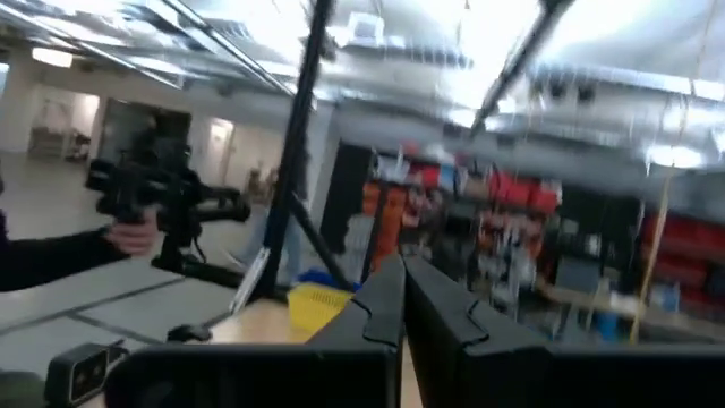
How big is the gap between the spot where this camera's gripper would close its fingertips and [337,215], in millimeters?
4011

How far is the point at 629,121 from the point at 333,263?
384.9cm

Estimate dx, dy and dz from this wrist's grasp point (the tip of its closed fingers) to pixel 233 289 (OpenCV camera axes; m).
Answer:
(-0.300, 0.163, 0.715)

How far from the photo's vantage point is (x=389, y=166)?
294.5 cm

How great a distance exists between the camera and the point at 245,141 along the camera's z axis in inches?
175.35

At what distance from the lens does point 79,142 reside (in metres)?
4.313

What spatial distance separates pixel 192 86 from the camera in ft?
14.468

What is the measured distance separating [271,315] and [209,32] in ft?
12.720

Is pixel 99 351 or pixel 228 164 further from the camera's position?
pixel 228 164

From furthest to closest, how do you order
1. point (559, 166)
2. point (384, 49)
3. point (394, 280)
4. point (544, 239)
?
point (559, 166) > point (384, 49) > point (544, 239) > point (394, 280)

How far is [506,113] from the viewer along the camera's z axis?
3.842 meters

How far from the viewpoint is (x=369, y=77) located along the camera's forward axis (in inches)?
154.25

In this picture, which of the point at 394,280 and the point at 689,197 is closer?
the point at 394,280

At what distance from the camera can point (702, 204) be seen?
11.557ft

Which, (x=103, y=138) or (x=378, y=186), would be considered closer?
(x=378, y=186)

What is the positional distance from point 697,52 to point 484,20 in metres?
1.542

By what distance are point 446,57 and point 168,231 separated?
122.82 inches

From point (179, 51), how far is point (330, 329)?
206.48 inches

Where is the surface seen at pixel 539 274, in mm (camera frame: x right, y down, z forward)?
(1073, 404, 2235)

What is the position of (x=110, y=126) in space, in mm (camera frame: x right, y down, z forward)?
(-3014, -977, 4358)

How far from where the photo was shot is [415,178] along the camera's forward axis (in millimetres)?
2715

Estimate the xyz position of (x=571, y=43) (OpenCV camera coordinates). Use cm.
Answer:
(164.2, -130.0, 288.7)

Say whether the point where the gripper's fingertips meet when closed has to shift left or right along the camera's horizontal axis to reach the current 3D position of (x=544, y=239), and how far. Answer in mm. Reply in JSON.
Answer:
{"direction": "right", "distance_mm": 1104}

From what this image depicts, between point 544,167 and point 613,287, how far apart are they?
6.517 feet

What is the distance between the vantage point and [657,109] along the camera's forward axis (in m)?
3.254

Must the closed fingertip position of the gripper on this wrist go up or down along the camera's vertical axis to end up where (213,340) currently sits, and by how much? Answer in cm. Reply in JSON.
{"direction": "down", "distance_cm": 18.7}

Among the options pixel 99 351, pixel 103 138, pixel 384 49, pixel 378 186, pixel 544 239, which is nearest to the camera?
pixel 99 351
